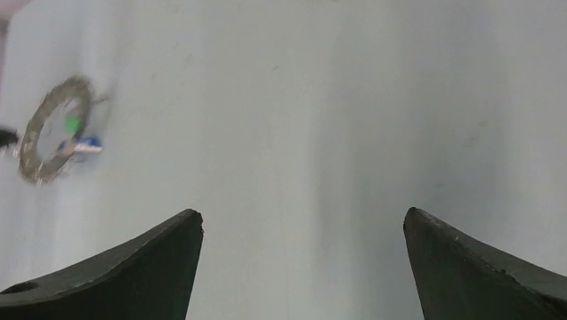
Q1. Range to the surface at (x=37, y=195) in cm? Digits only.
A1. 62.6

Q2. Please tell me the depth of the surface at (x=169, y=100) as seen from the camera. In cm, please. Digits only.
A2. 46.9

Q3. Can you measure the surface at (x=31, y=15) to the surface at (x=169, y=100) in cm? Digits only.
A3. 49.9

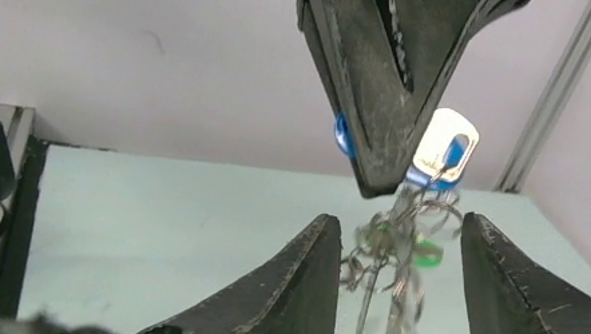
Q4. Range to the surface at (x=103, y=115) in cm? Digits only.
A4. 77.4

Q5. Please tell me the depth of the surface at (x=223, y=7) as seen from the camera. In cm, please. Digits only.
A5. 72.7

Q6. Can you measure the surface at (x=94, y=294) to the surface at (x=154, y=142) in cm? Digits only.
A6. 31.1

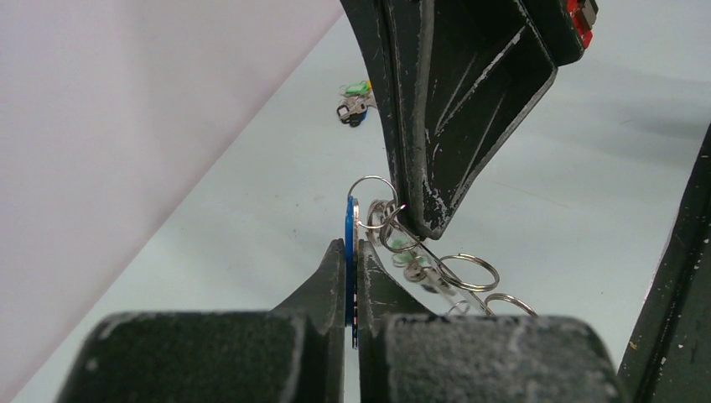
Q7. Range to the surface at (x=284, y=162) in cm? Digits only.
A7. 65.4

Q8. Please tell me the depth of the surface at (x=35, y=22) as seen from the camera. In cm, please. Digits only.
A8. 46.8

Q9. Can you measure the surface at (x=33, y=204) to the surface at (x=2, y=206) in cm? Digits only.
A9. 3.2

